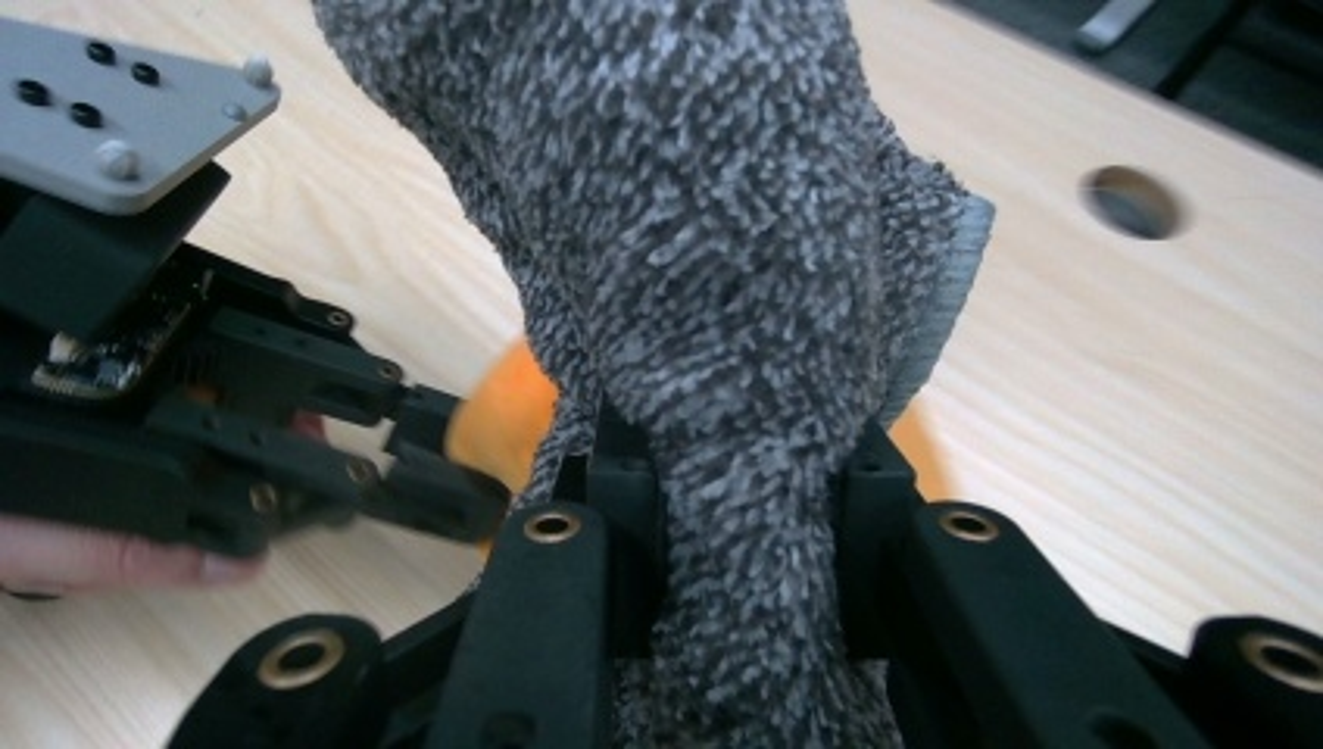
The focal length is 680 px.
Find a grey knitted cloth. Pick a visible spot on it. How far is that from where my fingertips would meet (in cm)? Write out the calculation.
Where the fingertips would meet: at (714, 413), depth ~ 11.2 cm
Grey knitted cloth: at (703, 204), depth ~ 7.1 cm
Forward = object depth - fingertip depth = 7.1 - 11.2 = -4.1 cm
Right of the fingertips ~ -0.4 cm
Down from the fingertips ~ -2.4 cm
Straight-line distance = sqrt(forward**2 + right**2 + down**2) = sqrt((-4.1)**2 + (-0.4)**2 + (-2.4)**2) = 4.8 cm
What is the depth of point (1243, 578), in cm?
24.8
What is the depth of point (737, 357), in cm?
7.5
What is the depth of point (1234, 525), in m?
0.26
